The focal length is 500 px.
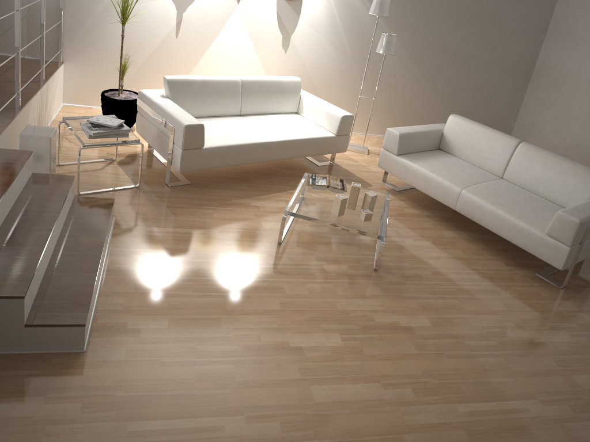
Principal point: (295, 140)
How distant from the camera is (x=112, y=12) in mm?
5069

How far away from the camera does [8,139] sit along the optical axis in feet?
11.5

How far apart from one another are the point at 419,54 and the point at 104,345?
4.73 meters

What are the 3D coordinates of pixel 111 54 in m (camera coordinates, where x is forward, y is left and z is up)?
(5.22, 1.90, 0.88)

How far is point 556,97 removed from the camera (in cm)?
598

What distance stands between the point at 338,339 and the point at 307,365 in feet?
0.92

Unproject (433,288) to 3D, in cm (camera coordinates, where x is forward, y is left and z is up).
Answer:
(332, -91, -97)

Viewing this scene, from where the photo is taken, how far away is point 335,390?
2.37 meters

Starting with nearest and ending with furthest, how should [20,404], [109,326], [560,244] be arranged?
[20,404]
[109,326]
[560,244]

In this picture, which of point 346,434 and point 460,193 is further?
point 460,193

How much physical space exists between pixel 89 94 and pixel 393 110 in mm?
3475

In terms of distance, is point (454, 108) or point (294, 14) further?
point (454, 108)

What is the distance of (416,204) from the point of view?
178 inches

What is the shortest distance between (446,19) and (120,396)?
5.14m

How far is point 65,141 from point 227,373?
9.49ft

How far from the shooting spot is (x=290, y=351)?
2.55 meters

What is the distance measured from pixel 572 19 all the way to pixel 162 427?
5.93m

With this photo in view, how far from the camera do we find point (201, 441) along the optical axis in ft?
6.57

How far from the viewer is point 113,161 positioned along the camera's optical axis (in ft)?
13.9

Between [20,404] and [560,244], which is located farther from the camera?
[560,244]

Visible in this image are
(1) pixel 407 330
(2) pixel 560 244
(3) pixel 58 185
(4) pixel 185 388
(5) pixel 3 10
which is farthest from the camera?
(5) pixel 3 10

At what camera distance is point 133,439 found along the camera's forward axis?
1.96 m

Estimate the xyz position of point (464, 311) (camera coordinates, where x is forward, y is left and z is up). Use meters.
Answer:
(3.14, -1.05, -1.06)
